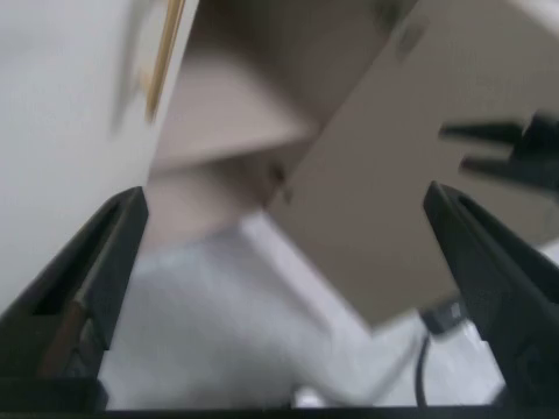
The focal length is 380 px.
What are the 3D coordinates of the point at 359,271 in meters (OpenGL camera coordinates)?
(0.186, -0.147, -0.905)

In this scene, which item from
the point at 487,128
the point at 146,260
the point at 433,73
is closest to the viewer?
the point at 487,128

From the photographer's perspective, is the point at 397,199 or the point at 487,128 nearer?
the point at 487,128

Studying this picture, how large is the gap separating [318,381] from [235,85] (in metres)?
0.714

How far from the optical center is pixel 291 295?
3.319 feet

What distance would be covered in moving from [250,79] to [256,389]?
2.208 feet

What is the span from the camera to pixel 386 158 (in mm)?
732

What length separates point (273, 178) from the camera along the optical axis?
3.232ft

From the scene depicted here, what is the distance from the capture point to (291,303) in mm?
1000

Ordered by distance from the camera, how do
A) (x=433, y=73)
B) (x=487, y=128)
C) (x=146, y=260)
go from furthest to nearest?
(x=146, y=260), (x=433, y=73), (x=487, y=128)

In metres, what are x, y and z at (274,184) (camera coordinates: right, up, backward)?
(-0.015, 0.064, -0.988)

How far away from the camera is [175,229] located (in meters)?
0.865

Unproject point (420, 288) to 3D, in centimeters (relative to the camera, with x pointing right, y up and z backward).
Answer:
(29.0, -16.2, -79.5)

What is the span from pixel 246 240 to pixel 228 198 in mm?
126

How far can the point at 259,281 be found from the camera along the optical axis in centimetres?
98.2

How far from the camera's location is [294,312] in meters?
0.990

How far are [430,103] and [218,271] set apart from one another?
59.7 cm

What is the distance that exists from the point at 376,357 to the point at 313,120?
26.65 inches

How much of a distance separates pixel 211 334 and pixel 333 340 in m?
0.344

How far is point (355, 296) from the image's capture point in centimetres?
94.6

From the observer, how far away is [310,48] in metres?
0.762

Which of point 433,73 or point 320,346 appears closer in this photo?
point 433,73

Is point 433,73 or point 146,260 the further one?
point 146,260
